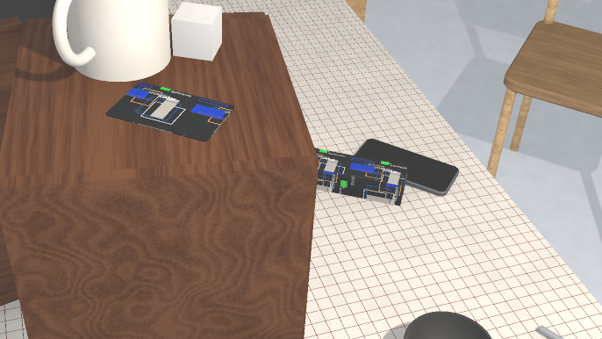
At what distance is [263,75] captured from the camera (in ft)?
2.198

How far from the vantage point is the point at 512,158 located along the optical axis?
248.8 cm

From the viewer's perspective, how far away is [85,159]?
564 millimetres

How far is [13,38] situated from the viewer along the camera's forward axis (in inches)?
28.48

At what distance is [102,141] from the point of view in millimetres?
581

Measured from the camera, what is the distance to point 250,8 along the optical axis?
1.516 metres

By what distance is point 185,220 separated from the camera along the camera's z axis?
0.581m

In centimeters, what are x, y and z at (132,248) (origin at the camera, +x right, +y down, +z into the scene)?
(-12.5, 5.8, 58.7)

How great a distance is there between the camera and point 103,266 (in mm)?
593

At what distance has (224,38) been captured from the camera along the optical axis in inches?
28.25

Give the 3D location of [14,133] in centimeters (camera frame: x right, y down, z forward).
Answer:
(-21.0, -2.6, 58.3)

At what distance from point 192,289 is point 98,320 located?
0.078 metres

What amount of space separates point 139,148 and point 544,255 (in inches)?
24.39

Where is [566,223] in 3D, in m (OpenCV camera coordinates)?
(0.772, 0.157, 2.246)
